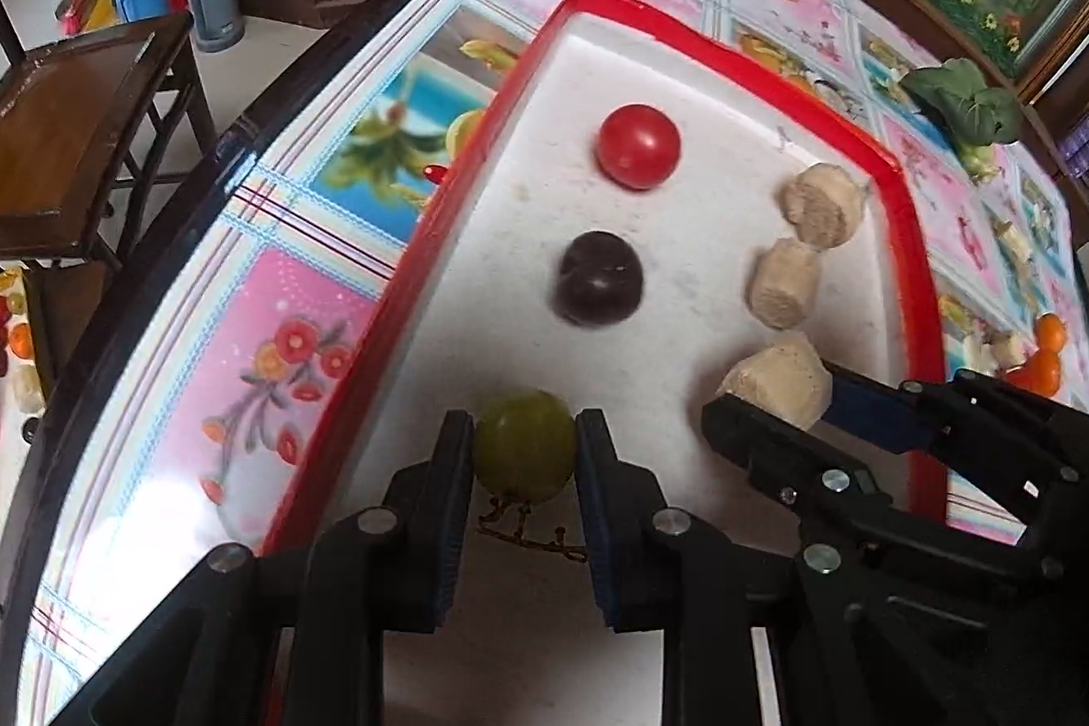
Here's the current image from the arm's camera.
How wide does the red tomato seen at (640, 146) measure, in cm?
3.0 cm
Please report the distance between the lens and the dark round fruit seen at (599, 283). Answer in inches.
5.4 in
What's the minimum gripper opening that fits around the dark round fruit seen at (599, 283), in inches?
1.0 in
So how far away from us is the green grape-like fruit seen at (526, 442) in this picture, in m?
0.107 m
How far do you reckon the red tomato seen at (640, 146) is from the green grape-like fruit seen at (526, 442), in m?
0.107 m
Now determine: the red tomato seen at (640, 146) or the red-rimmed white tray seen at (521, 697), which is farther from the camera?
the red tomato
